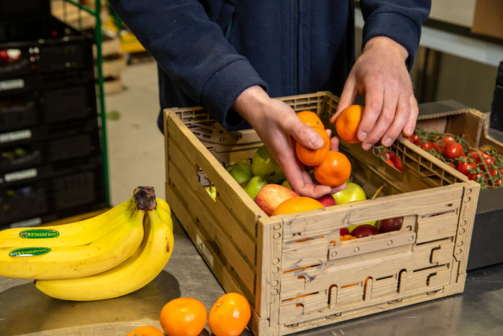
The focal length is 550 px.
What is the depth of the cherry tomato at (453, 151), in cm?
152.6
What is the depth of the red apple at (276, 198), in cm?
120.0
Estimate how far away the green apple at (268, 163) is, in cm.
139.9
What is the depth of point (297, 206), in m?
1.055
